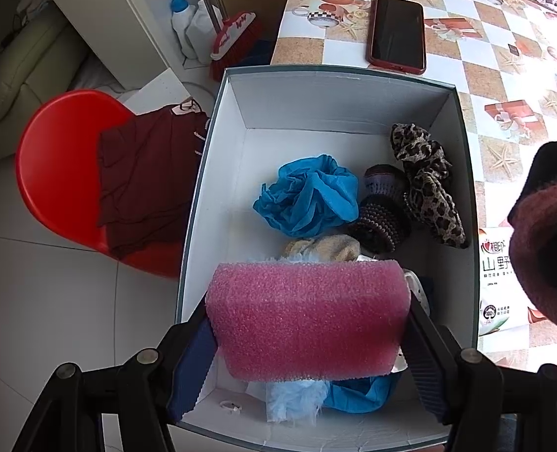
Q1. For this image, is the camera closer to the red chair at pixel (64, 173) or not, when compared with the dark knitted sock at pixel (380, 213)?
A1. Nope.

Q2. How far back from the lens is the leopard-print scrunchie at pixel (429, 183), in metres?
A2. Roughly 0.188 m.

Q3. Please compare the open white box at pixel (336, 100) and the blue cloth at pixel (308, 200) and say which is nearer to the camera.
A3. The blue cloth, I think.

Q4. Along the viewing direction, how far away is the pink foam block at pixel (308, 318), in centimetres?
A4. It's 9.5 cm away.

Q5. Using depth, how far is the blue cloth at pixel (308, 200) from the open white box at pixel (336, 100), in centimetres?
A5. roughly 11.1 cm

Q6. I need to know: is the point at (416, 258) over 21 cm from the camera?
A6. Yep.

